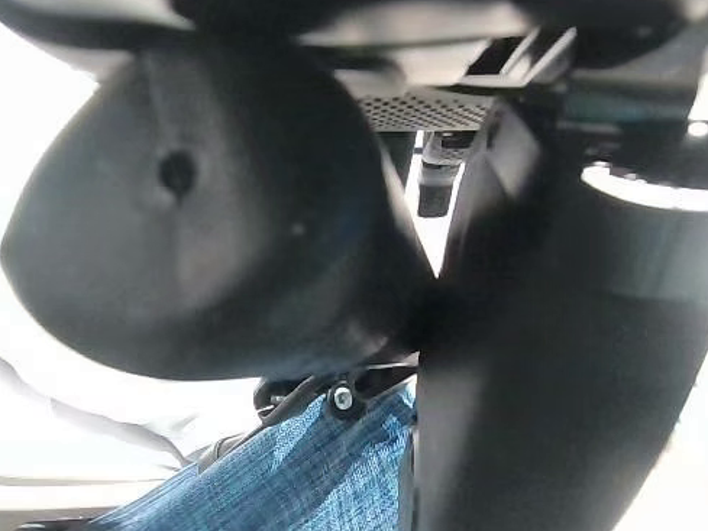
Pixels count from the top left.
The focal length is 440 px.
(1) Give me the range from the camera to pixel column 306, row 298.
A) 12.7 centimetres
B) 25.7 centimetres
C) 6.3 centimetres
Solution: C)
(2) Give me the range from the camera to pixel column 288, row 290.
A) 6.0 centimetres
B) 1.5 centimetres
C) 3.0 centimetres
D) 12.2 centimetres
Solution: A)
(3) Give me the range from the camera to pixel column 319, row 350.
A) 13.3 centimetres
B) 7.8 centimetres
Solution: B)
(4) Give me the range from the camera to pixel column 424, row 388.
A) 9.0 centimetres
B) 5.6 centimetres
C) 3.5 centimetres
Solution: A)
(5) Give me the range from the camera to pixel column 543, row 430.
A) 6.5 centimetres
B) 1.5 centimetres
C) 3.1 centimetres
D) 0.7 centimetres
Solution: A)
(6) Give me the range from the camera to pixel column 529, row 10.
A) 11.0 centimetres
B) 5.1 centimetres
Solution: B)
(7) In this picture, how far from the camera is pixel column 646, row 39?
A) 2.5 centimetres
B) 5.4 centimetres
C) 1.2 centimetres
Solution: B)
